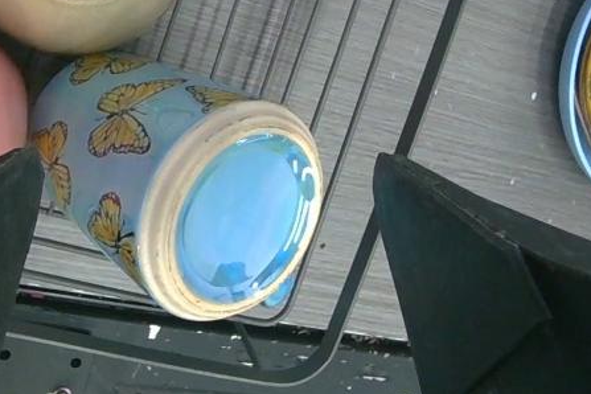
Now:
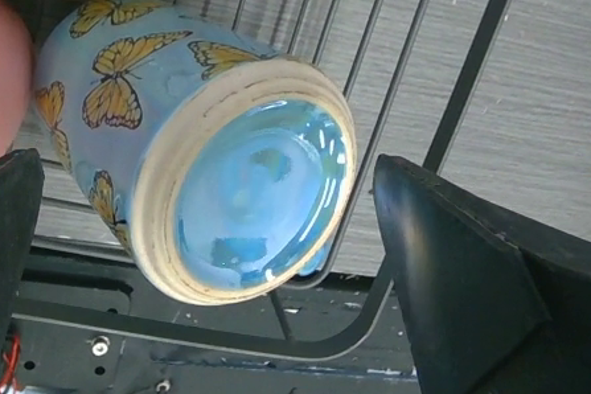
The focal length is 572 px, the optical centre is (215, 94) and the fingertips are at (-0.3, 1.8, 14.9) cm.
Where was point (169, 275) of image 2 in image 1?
[168, 284]
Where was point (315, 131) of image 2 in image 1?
[291, 163]
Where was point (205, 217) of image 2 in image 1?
[200, 233]
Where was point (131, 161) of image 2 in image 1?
[139, 182]
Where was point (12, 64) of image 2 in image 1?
[18, 106]
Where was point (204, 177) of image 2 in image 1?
[201, 197]
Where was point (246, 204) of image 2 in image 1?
[234, 224]
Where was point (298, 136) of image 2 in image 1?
[277, 167]
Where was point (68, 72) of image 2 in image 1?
[71, 112]
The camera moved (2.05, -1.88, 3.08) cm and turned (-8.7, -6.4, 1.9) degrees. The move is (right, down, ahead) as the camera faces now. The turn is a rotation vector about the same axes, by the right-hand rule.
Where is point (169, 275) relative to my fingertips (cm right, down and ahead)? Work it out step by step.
Match in image 1: (168, 284)
Lens distortion: small
Without the rotation = (168, 284) rotated by (8.7, 6.4, -1.9) degrees = (237, 191)
Disparity in y = 191 − 275 = -84 px
Pixels from centre = 191 − 94 = 97 px
Depth = (focal length × move down − pixels from centre × move ahead) ÷ disparity = (572 × (-1.88) − 97 × 3.08) ÷ (-84) = (-1075.36 − 298.76) ÷ (-84) = -1374.12 ÷ (-84) = 16.4 cm
Right of the camera = (x − centre x) × depth ÷ focal length = (169 − 215) × 16.4 ÷ 572 = -1.3 cm
Down from the camera = (y − centre y) × depth ÷ focal length = (275 − 94) × 16.4 ÷ 572 = 5.2 cm
Offset = (right, down, depth) − fingertips = (-1.3, 5.2, 16.4) − (-0.3, 1.8, 14.9) = (-1.0, 3.4, 1.5) cm
Would closing now pinch that exact spot? no
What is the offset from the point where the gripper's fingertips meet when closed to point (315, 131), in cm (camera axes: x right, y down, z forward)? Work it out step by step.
Match in image 1: (291, 163)
Lens distortion: small
Without the rotation = (291, 163) rotated by (8.7, 6.4, -1.9) degrees = (358, 73)
Disparity in y = 73 − 131 = -58 px
Pixels from centre = 73 − 94 = -21 px
Depth = (focal length × move down − pixels from centre × move ahead) ÷ disparity = (572 × (-1.88) − (-21) × 3.08) ÷ (-58) = (-1075.36 − (-64.68)) ÷ (-58) = -1010.68 ÷ (-58) = 17.4 cm
Right of the camera = (x − centre x) × depth ÷ focal length = (315 − 215) × 17.4 ÷ 572 = 3.0 cm
Down from the camera = (y − centre y) × depth ÷ focal length = (131 − 94) × 17.4 ÷ 572 = 1.1 cm
Offset = (right, down, depth) − fingertips = (3.0, 1.1, 17.4) − (-0.3, 1.8, 14.9) = (3.3, -0.7, 2.5) cm
Would closing now pinch that exact spot? no
